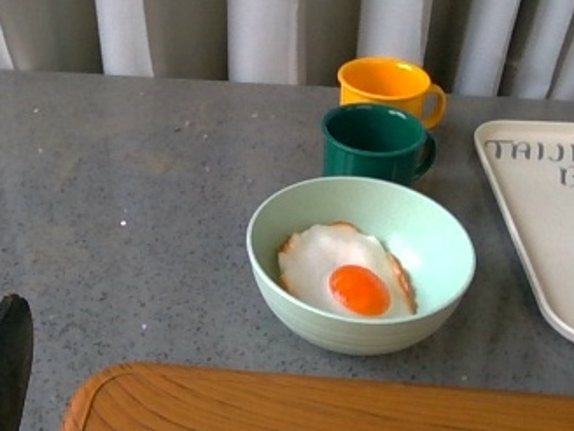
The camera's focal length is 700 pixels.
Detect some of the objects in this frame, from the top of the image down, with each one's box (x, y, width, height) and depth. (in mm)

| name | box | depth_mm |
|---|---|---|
| yellow mug | [338, 56, 108, 72] | 602 |
| dark green mug | [322, 103, 116, 83] | 531 |
| light green bowl | [247, 177, 229, 179] | 430 |
| fried egg | [278, 221, 138, 96] | 432 |

